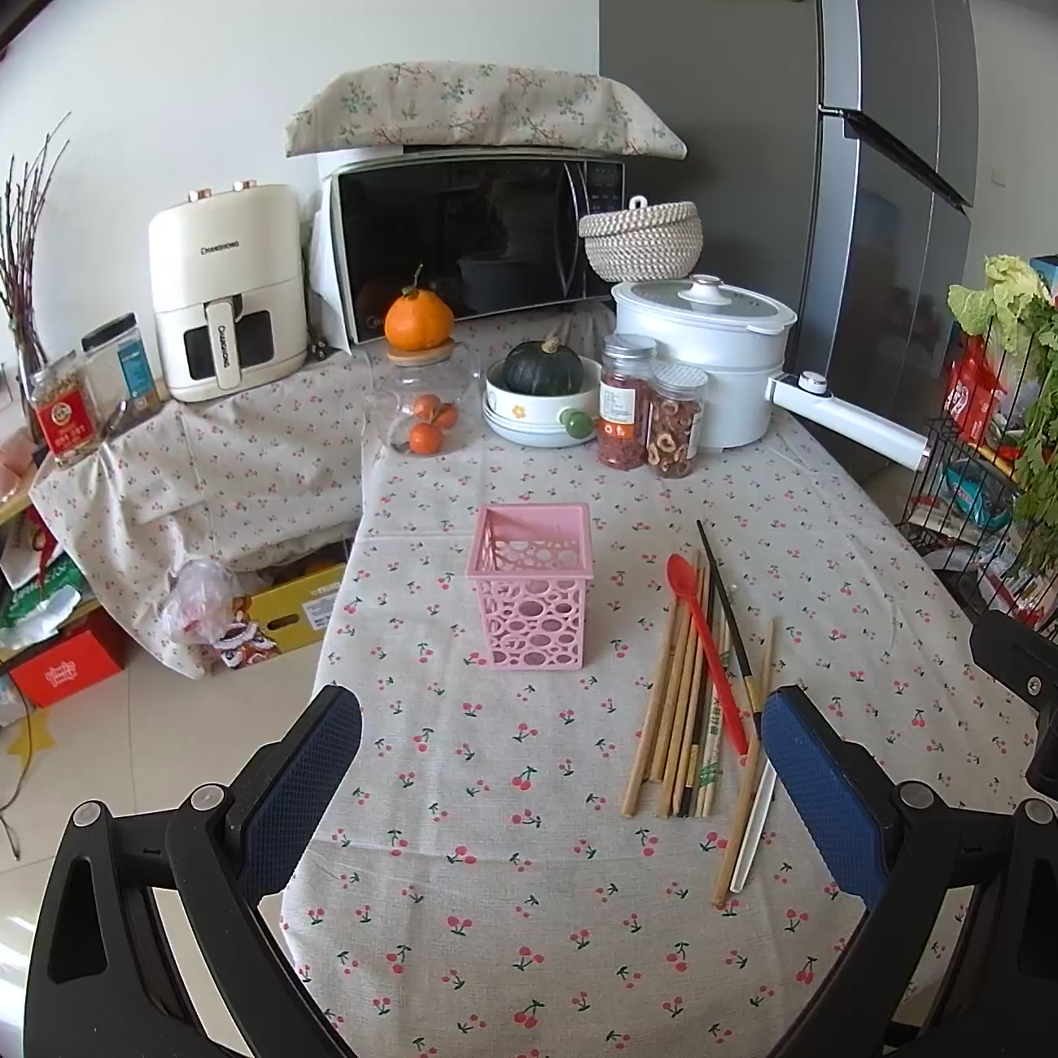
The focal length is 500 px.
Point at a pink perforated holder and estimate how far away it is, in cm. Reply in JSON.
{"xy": [531, 553], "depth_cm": 37.7}
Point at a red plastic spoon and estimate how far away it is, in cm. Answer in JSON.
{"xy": [681, 578], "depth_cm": 42.1}
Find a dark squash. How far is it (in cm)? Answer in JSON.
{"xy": [536, 369], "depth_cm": 57.0}
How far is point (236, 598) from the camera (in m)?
0.630
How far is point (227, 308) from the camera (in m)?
0.451
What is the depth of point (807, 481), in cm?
56.9
